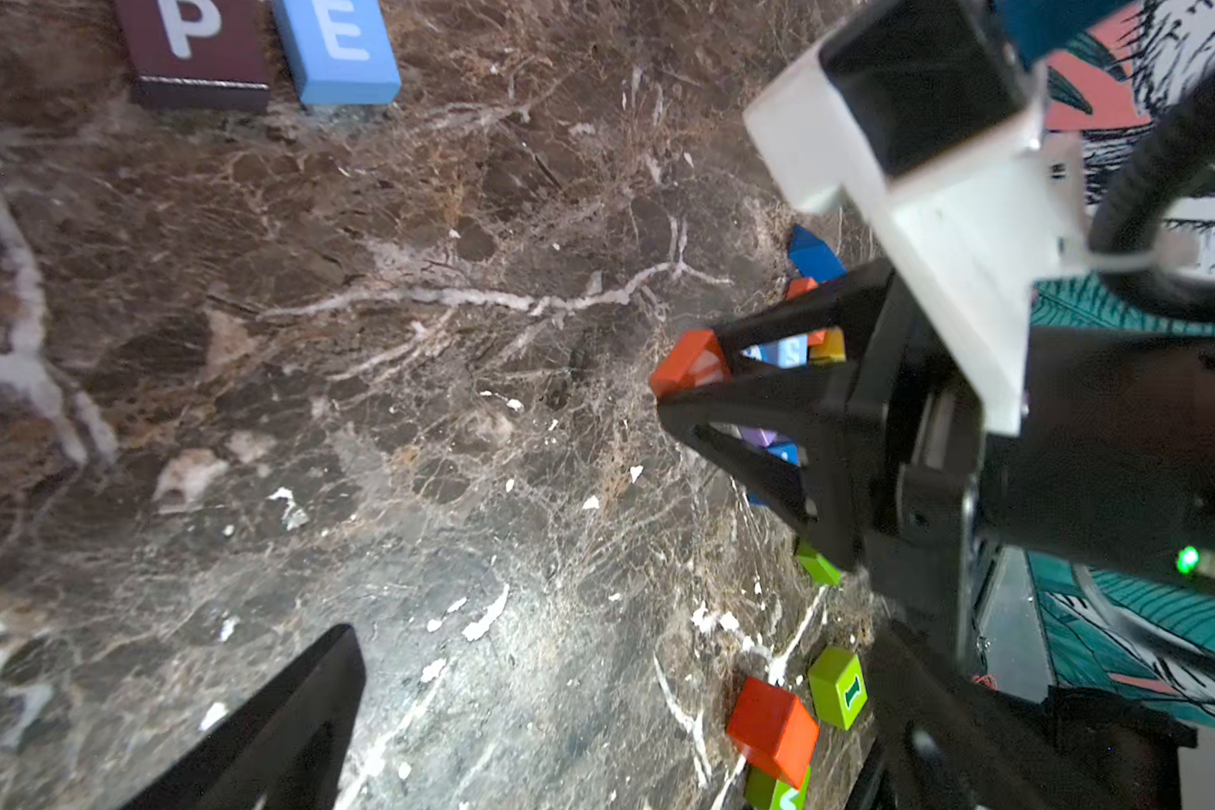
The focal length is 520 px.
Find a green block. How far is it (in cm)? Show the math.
Position in the image: (773, 794)
Edge pixels: (745, 790), (804, 800)
Apparent size = √((804 - 745)² + (800 - 790)²) = 60 px
Real size ≈ 3.2 cm
Distance = focal length × real size / apparent size = 520 × 3.2 / 60 = 27.7 cm
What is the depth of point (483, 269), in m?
0.200
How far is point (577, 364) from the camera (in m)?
0.224
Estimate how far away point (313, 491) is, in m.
0.156
